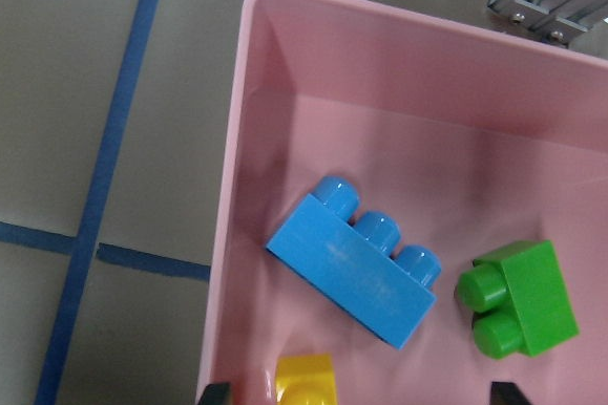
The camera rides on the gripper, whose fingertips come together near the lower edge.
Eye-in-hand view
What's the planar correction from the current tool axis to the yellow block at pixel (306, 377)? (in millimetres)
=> left by 23 mm / down by 34 mm
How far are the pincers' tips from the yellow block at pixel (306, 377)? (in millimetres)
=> 96 mm
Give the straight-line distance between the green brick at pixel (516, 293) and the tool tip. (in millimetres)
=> 164 mm
